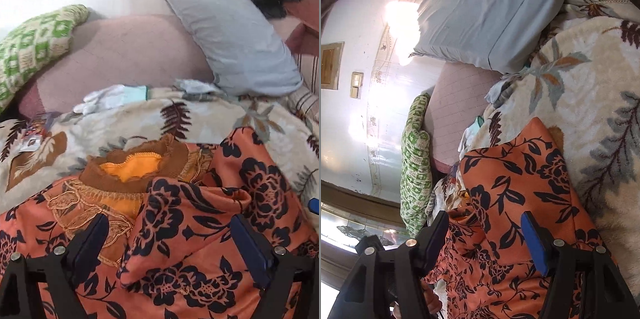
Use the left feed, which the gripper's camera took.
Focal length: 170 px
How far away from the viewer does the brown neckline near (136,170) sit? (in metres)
about 0.237 m
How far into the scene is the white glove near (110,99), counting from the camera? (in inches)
about 14.8 in
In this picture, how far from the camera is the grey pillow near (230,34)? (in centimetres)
about 30.5 cm
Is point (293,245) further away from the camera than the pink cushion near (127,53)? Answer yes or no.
no
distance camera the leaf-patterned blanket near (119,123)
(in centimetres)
about 33.2 cm
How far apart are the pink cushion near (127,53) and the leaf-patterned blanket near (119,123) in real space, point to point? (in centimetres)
about 19.8 cm
